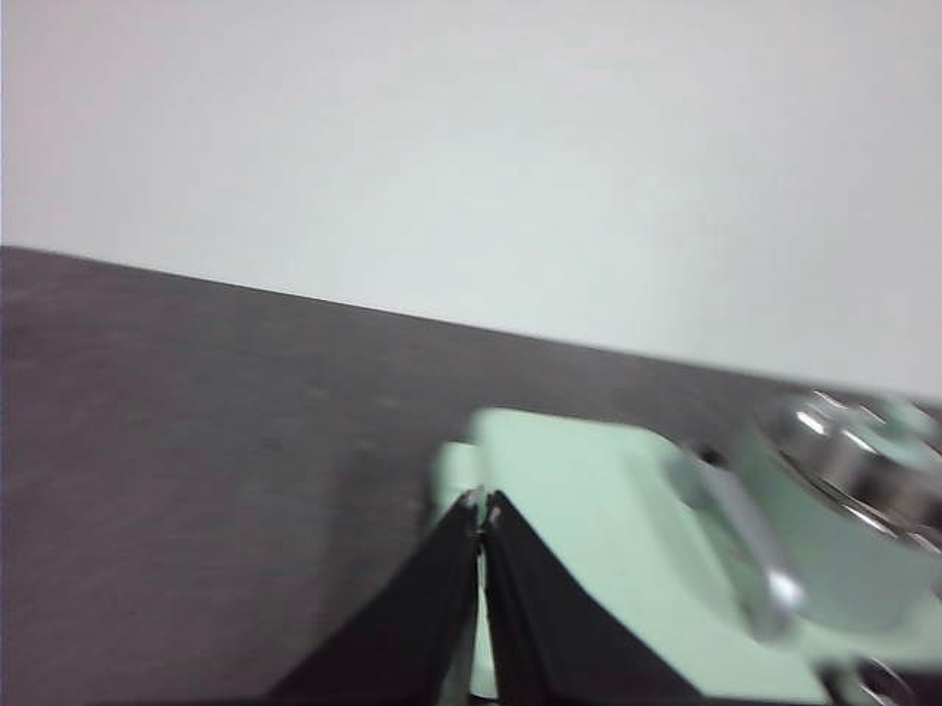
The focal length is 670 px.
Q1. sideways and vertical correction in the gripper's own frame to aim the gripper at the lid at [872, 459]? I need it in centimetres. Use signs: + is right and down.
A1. [25.7, 15.0]

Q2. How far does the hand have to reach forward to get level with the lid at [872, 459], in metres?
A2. 0.287

